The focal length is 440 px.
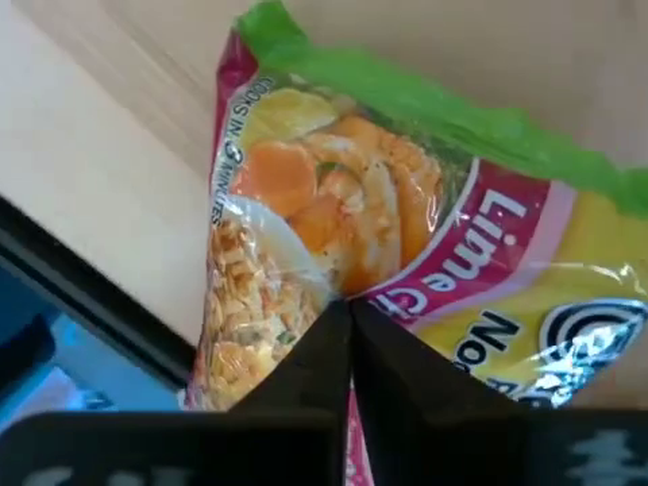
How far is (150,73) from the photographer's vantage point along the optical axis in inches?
4.63

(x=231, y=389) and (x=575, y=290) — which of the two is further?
(x=231, y=389)

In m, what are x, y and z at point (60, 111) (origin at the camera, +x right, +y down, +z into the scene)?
(-0.079, -0.039, 0.129)

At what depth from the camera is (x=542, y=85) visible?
10.2 centimetres

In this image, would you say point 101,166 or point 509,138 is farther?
point 101,166

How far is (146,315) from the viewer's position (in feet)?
0.556

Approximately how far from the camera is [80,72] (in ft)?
0.397

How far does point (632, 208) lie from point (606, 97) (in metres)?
0.028

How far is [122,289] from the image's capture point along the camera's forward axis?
0.164m

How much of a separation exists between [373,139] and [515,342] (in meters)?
0.055

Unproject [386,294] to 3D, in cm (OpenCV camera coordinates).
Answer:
(1.4, 1.2, 9.9)

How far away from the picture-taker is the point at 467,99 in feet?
0.351

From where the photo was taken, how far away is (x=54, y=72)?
122mm

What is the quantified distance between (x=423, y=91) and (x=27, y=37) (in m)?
0.109

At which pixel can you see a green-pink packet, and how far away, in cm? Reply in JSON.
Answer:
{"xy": [423, 203], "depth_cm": 9.2}

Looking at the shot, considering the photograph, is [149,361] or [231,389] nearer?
[231,389]

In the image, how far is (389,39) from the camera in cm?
10.3

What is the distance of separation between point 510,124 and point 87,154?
12.1 centimetres
